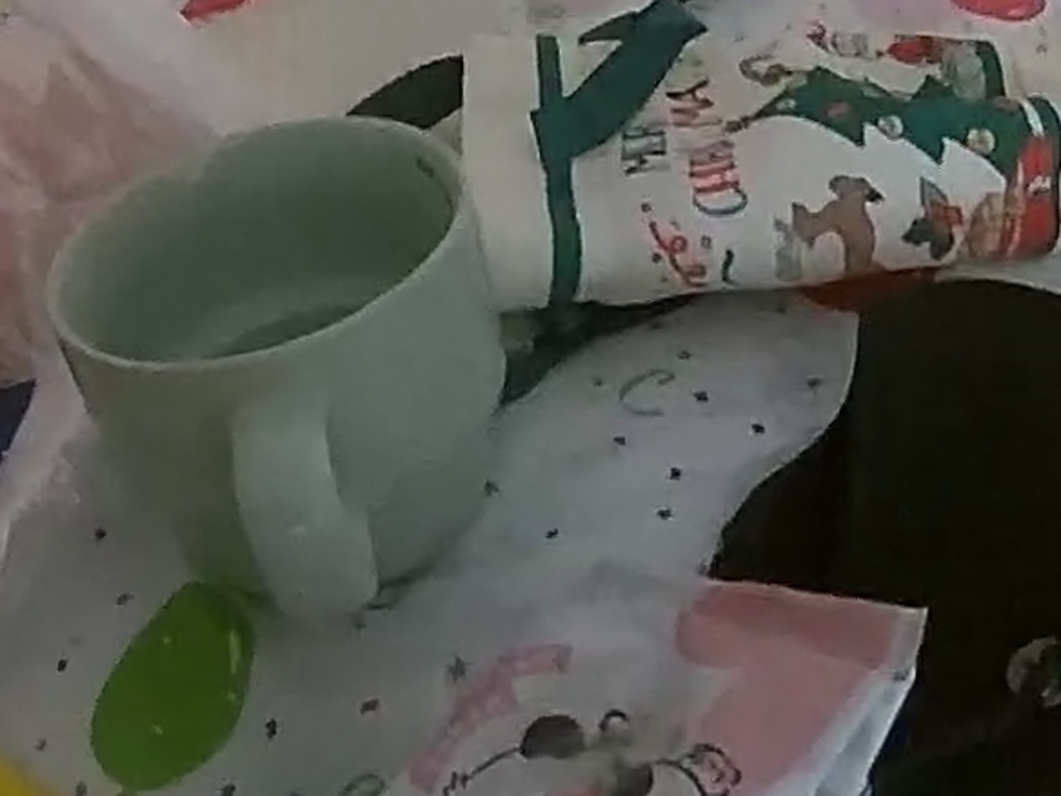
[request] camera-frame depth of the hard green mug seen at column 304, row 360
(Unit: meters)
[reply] That's 0.215 meters.
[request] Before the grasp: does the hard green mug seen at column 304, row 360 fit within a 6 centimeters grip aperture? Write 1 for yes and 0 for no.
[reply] 0
